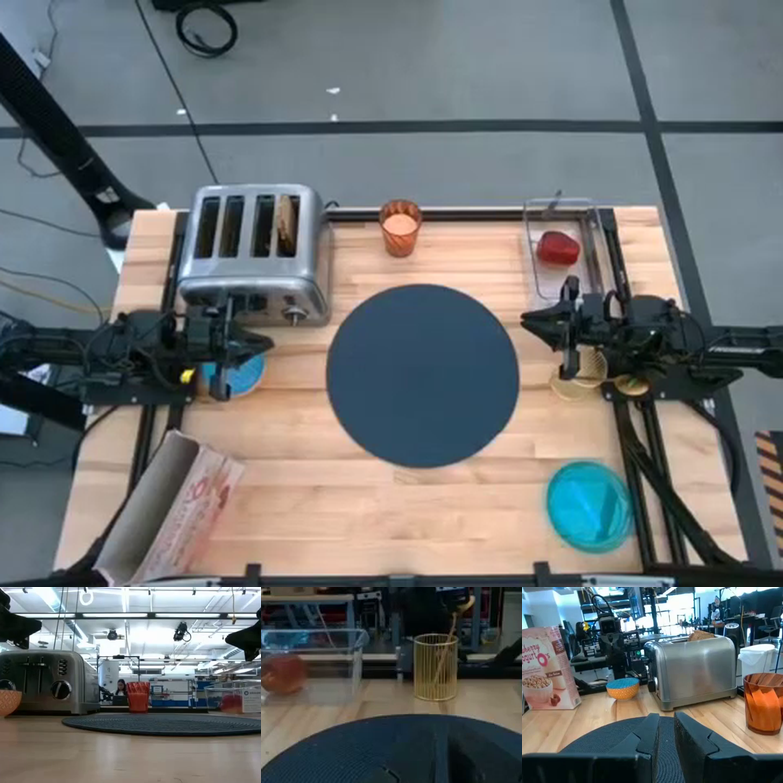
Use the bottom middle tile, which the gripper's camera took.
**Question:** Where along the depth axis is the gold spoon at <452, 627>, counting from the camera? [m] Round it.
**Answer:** It's roughly 0.70 m from the lens.

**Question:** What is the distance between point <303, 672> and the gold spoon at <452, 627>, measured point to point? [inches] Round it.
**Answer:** 11 in

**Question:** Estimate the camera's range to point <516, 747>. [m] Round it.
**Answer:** About 0.49 m.

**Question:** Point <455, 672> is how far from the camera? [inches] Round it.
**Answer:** 27 in, roughly.

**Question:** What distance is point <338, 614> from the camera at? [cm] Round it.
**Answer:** Somewhere near 351 cm.

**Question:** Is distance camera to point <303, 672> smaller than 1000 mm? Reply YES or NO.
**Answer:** YES

